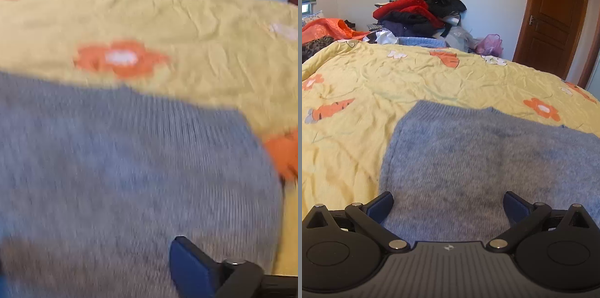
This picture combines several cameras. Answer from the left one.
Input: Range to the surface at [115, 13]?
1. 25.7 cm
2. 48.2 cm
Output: 2.
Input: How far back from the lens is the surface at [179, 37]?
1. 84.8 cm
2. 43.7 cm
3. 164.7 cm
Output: 2.
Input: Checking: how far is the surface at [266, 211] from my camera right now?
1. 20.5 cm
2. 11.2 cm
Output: 1.
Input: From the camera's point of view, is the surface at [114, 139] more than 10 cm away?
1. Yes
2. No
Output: 1.
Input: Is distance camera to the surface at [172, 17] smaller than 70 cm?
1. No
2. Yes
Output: 2.
